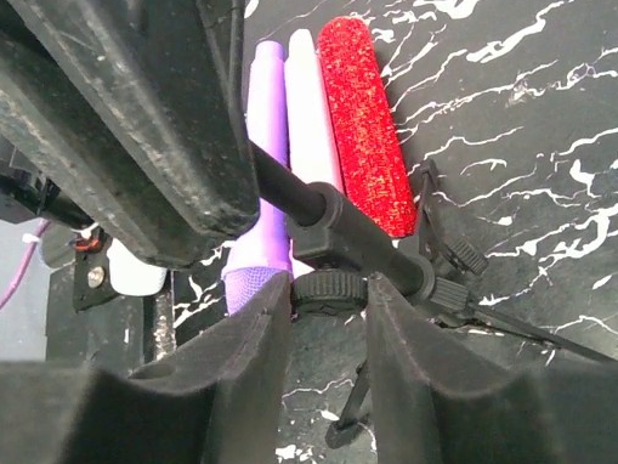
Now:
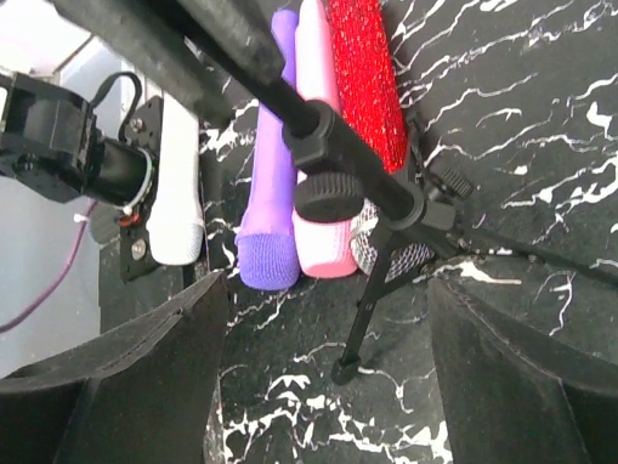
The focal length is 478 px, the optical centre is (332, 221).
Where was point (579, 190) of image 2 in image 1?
[563, 244]
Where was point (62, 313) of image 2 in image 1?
[2, 342]
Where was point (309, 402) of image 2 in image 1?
[278, 451]
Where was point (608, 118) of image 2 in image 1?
[591, 176]
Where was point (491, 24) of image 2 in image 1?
[477, 75]
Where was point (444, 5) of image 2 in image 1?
[431, 52]
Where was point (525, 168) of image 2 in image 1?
[509, 219]
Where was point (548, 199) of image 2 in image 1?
[532, 252]
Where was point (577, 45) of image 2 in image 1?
[560, 103]
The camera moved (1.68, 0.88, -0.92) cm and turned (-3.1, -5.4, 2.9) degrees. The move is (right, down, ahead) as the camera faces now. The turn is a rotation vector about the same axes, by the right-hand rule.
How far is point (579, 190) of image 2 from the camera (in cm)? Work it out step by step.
Same point in image 1: (563, 244)
Lens distortion: small
Corrected for the turn = (563, 244) rotated by (3.1, 5.4, -2.9) degrees = (622, 205)
Parallax in x = 622 - 579 = 43 px
Pixels from centre = 622 - 332 = 290 px
Depth = (focal length * move right - pixels from centre * move ahead) / parallax = (478 * 1.68 - 290 * (-0.92)) / 43 = (803.04 - (-266.8)) / 43 = 1069.84 / 43 = 24.9 cm
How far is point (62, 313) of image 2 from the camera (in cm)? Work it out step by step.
Same point in image 1: (2, 342)
Lens distortion: small
Corrected for the turn = (2, 342) rotated by (3.1, 5.4, -2.9) degrees = (73, 323)
Parallax in x = 73 - 62 = 11 px
Pixels from centre = 73 - 332 = -259 px
Depth = (focal length * move right - pixels from centre * move ahead) / parallax = (478 * 1.68 - (-259) * (-0.92)) / 11 = (803.04 - 238.28) / 11 = 564.76 / 11 = 51.3 cm
